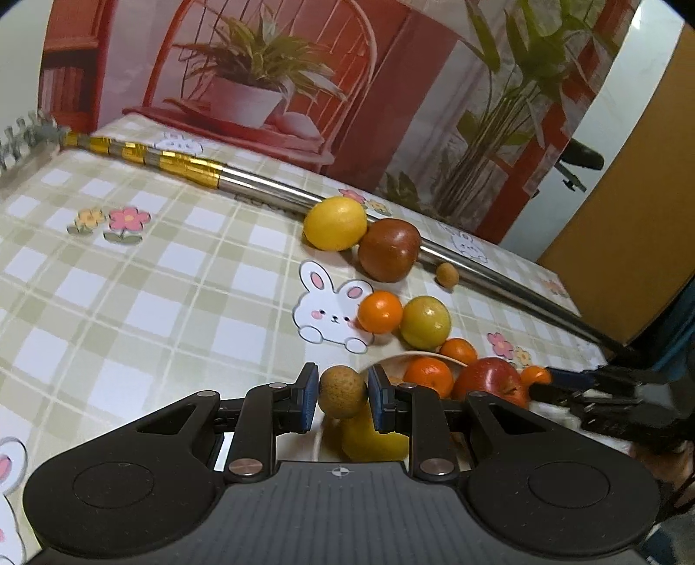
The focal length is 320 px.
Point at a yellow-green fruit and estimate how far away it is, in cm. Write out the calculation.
Pixel: (341, 387)
Endpoints: (341, 419), (344, 365)
Size in pixels = √((344 - 341)² + (419 - 365)²) = 54 px
Real size ≈ 2.4 cm
Distance from the camera = focal length · real size / size in pixels = 320 · 2.4 / 54 = 14.2 cm
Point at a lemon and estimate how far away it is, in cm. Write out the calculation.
Pixel: (334, 226)
Endpoints: (303, 223), (367, 223)
Size in pixels = 367 - 303 = 64 px
Real size ≈ 6.0 cm
Distance from the camera = focal length · real size / size in pixels = 320 · 6.0 / 64 = 30.0 cm
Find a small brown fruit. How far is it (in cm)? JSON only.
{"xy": [447, 275], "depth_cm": 35.8}
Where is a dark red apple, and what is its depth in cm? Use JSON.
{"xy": [493, 375], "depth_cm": 19.9}
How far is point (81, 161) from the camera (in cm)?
26.5
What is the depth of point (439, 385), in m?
0.205
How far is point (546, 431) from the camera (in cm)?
6.4
